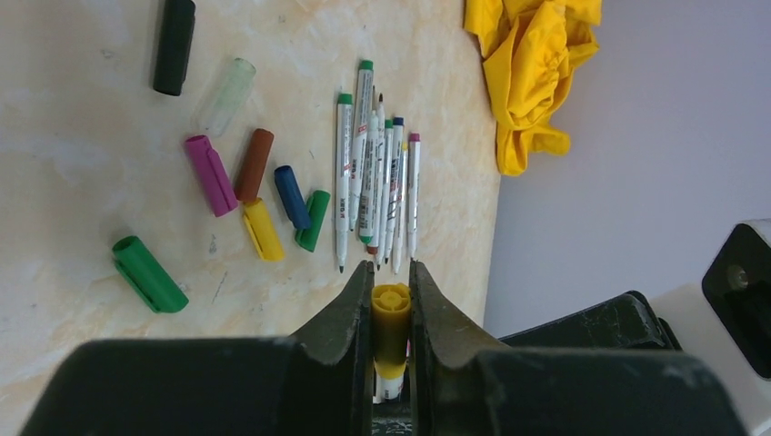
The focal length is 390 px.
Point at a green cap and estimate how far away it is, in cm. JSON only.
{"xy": [306, 236], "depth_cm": 26.2}
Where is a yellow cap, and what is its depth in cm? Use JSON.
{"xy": [258, 222], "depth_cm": 22.3}
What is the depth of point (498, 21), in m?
0.511
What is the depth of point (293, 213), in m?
0.246
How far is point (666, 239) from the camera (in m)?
0.666
